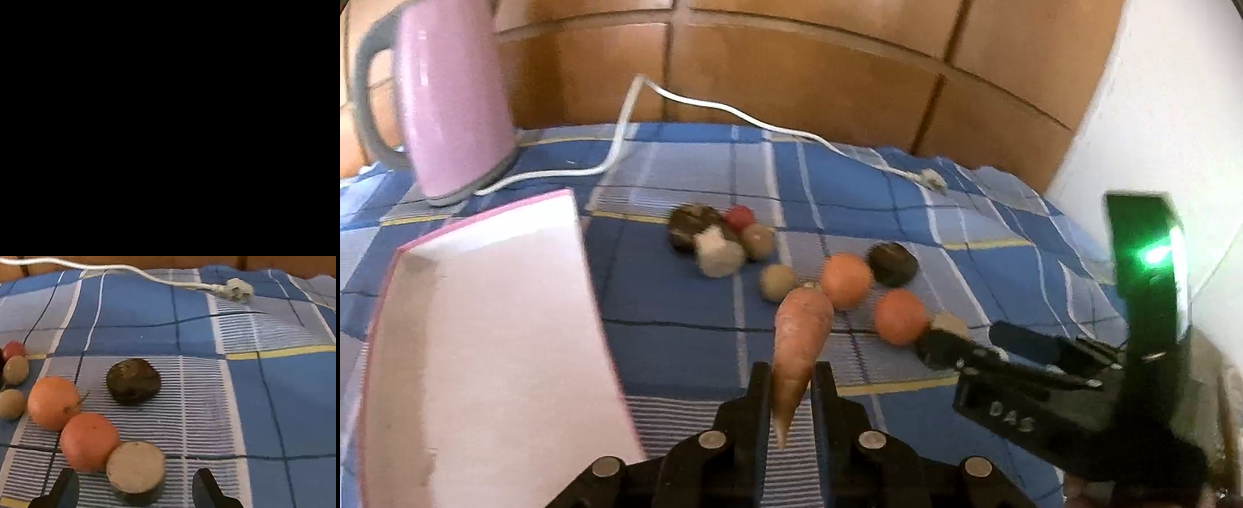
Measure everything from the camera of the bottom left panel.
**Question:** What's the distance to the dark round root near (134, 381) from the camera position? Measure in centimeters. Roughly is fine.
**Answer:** 20

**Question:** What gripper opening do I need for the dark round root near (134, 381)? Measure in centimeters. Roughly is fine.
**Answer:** 4

